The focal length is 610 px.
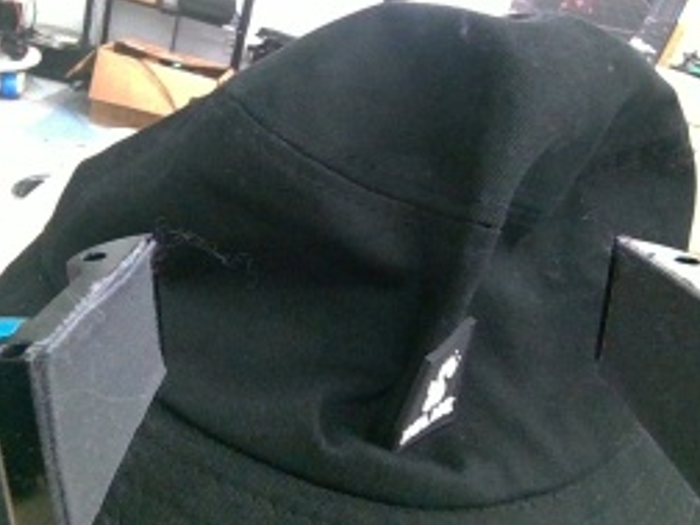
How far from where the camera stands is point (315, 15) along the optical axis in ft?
9.945

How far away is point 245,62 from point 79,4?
0.874 m

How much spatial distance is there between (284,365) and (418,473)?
4.2 centimetres

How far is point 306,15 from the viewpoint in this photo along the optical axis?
3.029 m

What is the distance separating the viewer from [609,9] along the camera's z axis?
6.362 ft

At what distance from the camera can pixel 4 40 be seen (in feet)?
8.284

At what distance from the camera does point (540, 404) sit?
0.554 feet

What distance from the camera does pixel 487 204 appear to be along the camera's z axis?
148 millimetres

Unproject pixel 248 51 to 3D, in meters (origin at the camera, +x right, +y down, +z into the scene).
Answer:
(-0.505, -1.048, 2.939)

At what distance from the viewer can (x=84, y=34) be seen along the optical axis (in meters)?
2.903

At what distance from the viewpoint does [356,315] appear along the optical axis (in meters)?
0.156

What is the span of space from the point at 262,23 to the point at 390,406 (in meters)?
3.175

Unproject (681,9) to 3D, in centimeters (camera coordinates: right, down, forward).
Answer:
(106.2, -81.2, 194.6)

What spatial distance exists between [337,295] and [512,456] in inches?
2.48

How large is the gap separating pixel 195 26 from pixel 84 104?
0.702 meters

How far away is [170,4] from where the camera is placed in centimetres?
285.7

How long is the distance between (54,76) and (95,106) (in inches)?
19.79

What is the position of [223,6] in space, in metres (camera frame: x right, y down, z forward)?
(-0.619, -1.251, 2.880)
